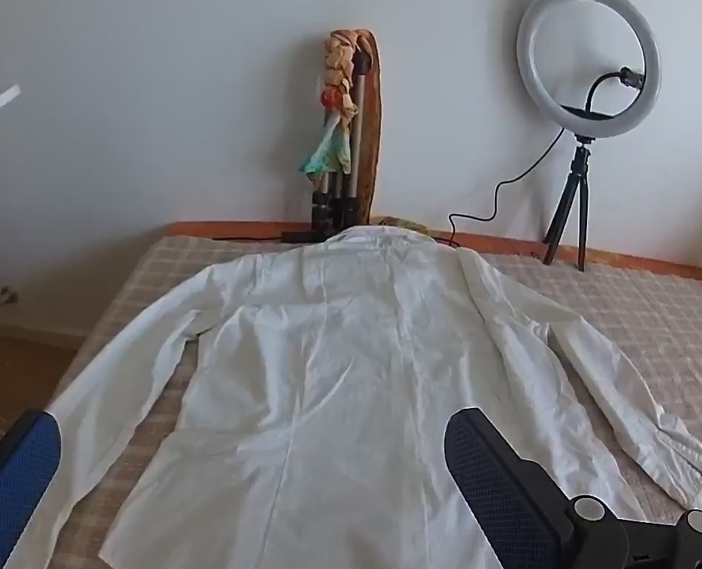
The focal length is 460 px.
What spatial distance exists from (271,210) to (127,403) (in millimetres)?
471

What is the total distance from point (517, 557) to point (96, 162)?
33.30 inches

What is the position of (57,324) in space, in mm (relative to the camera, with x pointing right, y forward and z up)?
(-676, 907, -99)

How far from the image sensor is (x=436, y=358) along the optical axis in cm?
49.9

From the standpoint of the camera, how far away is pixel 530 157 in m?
0.740

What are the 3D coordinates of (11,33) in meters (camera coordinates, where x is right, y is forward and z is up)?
(-0.576, 0.558, 0.458)

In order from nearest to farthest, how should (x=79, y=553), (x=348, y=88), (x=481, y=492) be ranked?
(x=481, y=492), (x=79, y=553), (x=348, y=88)

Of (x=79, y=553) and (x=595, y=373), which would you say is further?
(x=595, y=373)

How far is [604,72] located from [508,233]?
0.353m

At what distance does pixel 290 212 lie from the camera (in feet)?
2.578

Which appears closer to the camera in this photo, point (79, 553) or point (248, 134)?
point (79, 553)

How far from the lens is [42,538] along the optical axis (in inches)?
10.13

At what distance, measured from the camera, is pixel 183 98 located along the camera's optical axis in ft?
2.183

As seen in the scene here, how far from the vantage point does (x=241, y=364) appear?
453mm

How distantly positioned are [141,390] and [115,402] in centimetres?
2.9

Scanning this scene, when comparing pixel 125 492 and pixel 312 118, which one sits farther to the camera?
pixel 312 118

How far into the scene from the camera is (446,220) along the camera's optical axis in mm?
799

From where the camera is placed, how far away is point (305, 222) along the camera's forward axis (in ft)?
2.614

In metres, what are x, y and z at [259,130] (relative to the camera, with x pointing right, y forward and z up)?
(-0.142, 0.705, 0.250)

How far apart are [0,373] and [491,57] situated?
119.9cm

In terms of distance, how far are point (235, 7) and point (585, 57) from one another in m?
0.582

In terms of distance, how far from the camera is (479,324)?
566 mm

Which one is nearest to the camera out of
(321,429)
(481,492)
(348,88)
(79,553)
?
(481,492)
